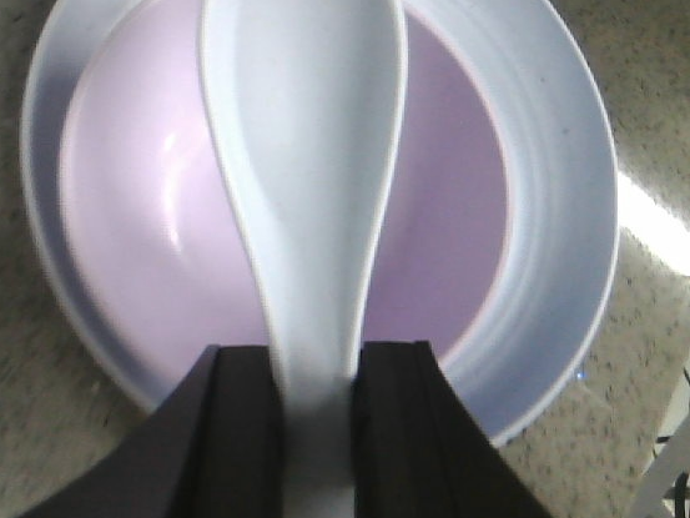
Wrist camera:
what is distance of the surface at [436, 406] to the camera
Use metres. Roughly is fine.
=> 0.09 m
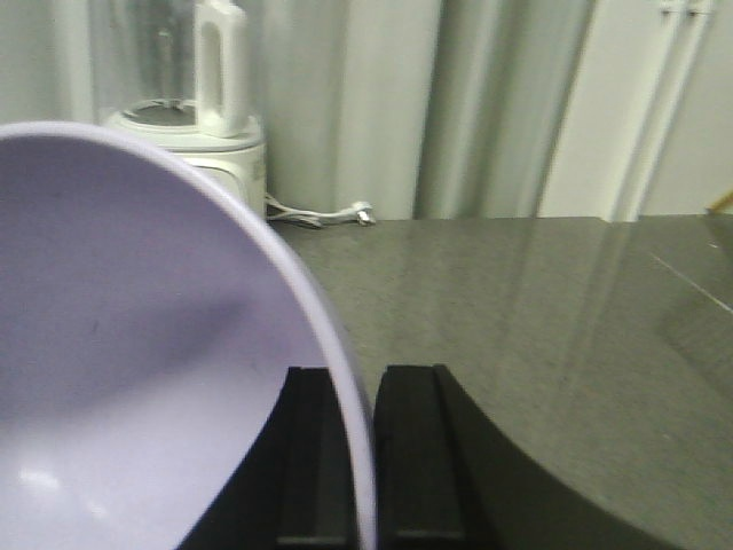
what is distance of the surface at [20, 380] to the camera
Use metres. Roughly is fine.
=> 0.16 m
